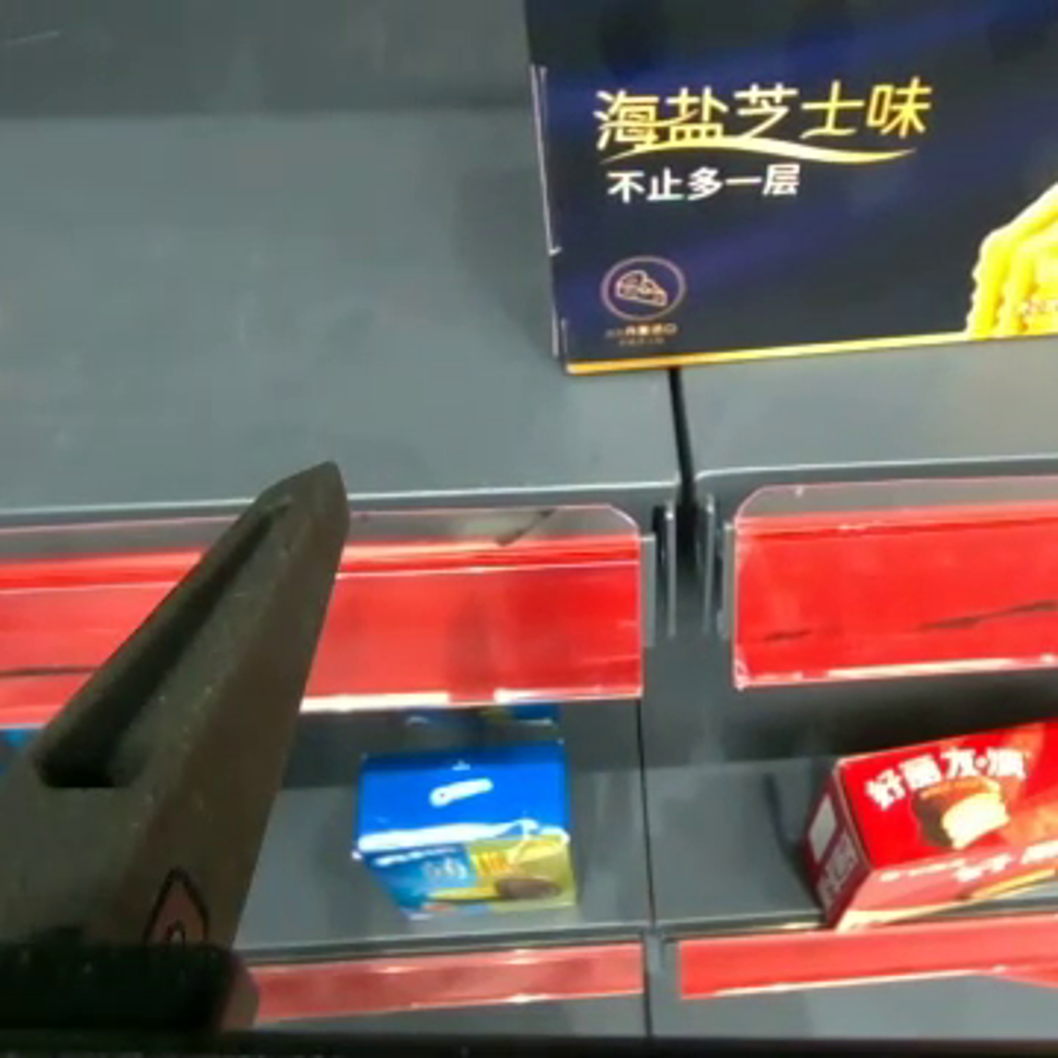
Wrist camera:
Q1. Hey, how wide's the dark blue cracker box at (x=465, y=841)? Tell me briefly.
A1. roughly 97 mm

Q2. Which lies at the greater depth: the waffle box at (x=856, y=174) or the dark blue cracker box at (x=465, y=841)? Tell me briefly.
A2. the dark blue cracker box

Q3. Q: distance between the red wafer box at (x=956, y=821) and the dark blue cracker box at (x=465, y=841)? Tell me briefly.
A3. That's roughly 226 mm.

